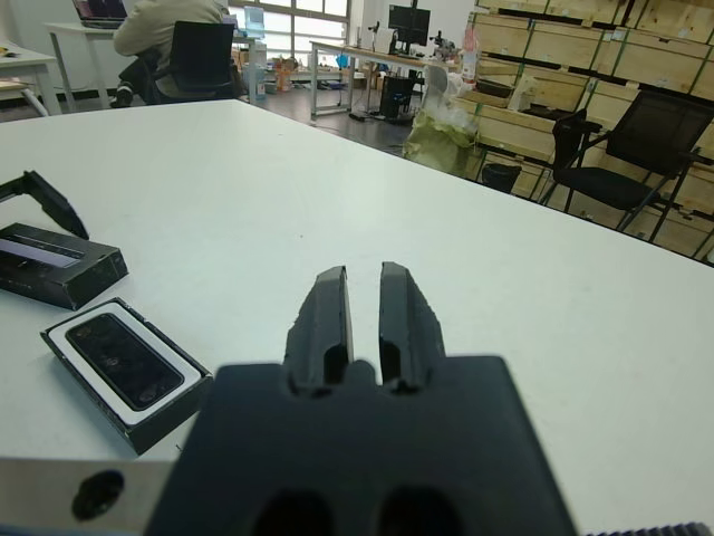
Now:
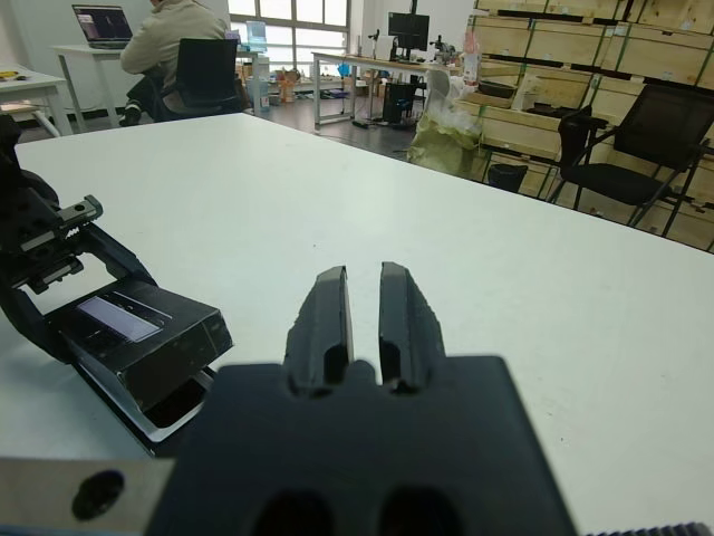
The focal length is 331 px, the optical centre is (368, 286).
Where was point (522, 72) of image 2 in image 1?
[520, 72]
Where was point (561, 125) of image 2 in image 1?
[556, 127]
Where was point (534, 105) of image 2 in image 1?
[531, 106]
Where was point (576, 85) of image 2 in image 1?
[572, 88]
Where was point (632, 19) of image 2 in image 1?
[630, 24]
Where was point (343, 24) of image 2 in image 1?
[343, 14]
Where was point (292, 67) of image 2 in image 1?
[290, 55]
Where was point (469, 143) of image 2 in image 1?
[464, 141]
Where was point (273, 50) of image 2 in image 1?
[271, 37]
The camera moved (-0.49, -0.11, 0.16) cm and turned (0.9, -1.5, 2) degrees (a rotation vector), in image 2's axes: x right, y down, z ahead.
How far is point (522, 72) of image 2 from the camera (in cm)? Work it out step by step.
Same point in image 1: (520, 72)
Lens distortion: small
With the camera's turn undone = (520, 72) rotated by (-0.9, 1.5, -2) degrees = (521, 71)
Disparity in x = 521 - 522 = -1 px, too small to triangulate
Depth ~ 236.4 cm
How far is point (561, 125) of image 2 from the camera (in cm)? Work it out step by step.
Same point in image 1: (556, 127)
Lens distortion: small
With the camera's turn undone = (556, 127) rotated by (-0.9, 1.5, -2) degrees = (560, 124)
Disparity in x = 560 - 561 = -1 px, too small to triangulate
Depth ~ 186.5 cm
